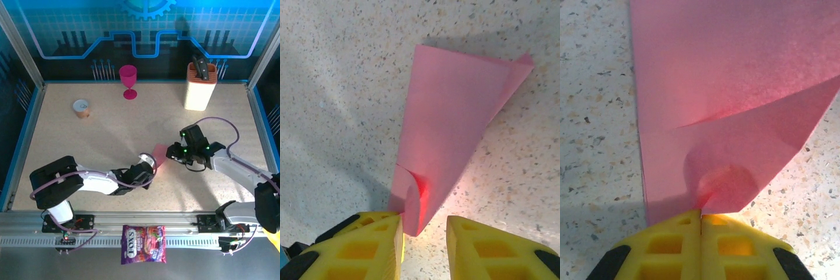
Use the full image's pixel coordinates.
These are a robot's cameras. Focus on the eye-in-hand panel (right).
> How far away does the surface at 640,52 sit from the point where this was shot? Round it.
Approx. 5 inches
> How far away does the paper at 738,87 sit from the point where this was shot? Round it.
Approx. 5 inches
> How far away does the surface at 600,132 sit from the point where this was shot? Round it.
Approx. 4 inches
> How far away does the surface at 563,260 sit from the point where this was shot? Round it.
Approx. 4 inches
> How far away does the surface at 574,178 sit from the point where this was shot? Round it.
Approx. 4 inches
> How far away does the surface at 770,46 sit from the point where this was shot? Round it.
Approx. 5 inches
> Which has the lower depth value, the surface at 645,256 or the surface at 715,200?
The surface at 645,256
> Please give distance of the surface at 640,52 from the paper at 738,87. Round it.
Approx. 2 inches
